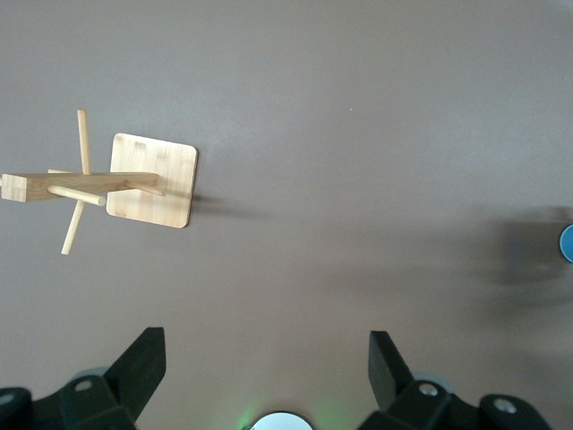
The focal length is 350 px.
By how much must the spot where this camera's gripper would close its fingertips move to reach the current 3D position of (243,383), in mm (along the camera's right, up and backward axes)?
(-84, -283, -558)

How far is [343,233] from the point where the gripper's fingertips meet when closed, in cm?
52.7

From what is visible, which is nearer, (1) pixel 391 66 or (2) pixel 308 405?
(1) pixel 391 66

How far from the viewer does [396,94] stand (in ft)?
2.106

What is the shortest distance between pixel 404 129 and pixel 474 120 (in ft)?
0.431

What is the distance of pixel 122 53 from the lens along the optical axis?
642 mm

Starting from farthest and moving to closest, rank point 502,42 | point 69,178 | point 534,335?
1. point 534,335
2. point 502,42
3. point 69,178

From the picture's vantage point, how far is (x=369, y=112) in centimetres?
64.7

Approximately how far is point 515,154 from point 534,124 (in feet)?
0.208

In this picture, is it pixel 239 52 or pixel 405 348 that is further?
pixel 405 348

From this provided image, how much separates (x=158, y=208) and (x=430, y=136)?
0.534 meters

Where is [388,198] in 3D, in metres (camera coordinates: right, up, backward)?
(0.190, 0.039, -0.667)

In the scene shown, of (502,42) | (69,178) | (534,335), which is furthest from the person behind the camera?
(534,335)

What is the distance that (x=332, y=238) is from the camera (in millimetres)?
679

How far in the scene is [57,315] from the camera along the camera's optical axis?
28.00 inches

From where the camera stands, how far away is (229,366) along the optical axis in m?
0.718

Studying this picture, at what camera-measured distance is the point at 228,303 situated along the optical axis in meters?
0.700

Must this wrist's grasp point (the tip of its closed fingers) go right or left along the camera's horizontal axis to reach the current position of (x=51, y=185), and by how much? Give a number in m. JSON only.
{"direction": "left", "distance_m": 0.245}

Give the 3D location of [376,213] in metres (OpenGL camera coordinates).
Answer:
(0.168, 0.010, -0.671)

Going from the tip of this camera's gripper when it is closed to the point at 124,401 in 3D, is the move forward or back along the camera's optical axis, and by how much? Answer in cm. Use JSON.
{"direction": "back", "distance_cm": 4.6}

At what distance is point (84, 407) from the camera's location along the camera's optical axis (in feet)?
0.323

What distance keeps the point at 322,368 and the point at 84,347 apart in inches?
19.63

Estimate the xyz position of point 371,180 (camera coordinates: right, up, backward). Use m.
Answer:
(0.156, 0.073, -0.663)

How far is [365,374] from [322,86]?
1.904ft

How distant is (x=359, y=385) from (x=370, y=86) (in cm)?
59.7

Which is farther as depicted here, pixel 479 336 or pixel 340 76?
pixel 479 336

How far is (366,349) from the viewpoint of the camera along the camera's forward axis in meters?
0.706
